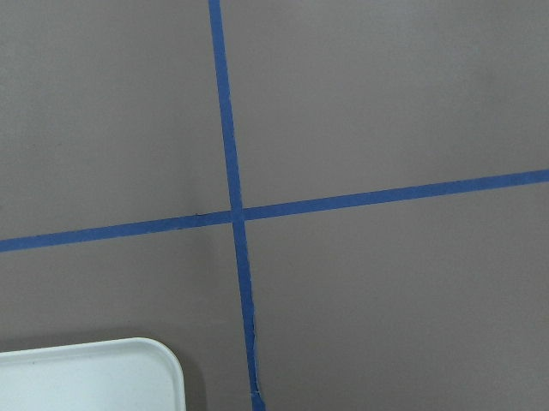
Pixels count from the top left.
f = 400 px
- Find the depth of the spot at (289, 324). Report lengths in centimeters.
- 30.6 cm
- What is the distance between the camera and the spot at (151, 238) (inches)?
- 12.6 in
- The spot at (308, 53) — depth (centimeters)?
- 34.0 cm
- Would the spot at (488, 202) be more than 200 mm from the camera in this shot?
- yes
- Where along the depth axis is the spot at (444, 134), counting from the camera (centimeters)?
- 32.5 cm
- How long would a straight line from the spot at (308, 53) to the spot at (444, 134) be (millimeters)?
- 132 mm
